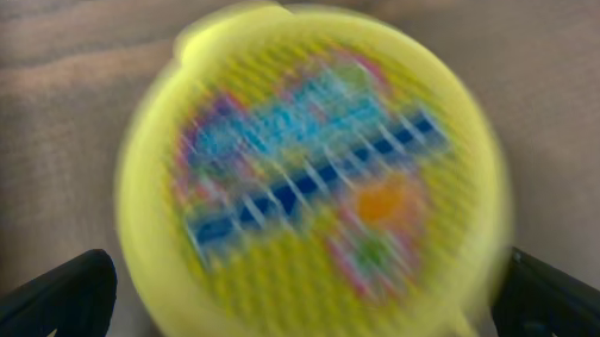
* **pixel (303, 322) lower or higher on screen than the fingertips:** Lower.
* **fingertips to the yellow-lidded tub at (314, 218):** 0.06 meters.
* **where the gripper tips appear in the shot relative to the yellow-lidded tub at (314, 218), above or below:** Below.
